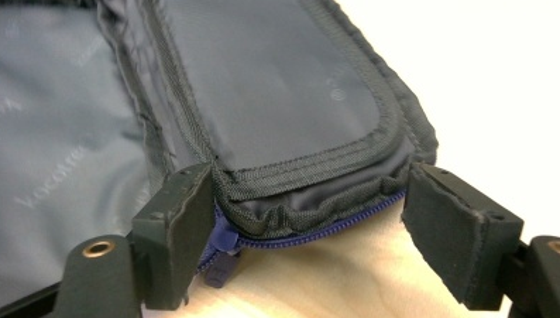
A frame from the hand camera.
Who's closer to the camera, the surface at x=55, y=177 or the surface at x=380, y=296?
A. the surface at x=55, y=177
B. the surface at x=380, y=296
B

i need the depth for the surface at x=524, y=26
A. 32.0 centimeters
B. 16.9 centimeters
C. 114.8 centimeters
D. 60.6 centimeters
B

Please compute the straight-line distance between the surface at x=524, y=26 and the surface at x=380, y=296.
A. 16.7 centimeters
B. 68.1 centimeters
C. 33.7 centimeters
A

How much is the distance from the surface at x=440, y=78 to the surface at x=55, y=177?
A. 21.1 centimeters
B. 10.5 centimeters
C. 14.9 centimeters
A

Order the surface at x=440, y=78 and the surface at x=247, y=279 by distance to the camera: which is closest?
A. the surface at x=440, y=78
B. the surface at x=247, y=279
B

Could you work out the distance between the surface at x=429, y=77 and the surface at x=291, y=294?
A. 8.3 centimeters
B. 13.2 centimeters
B

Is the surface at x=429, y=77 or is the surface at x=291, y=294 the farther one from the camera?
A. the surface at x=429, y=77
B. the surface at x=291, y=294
A

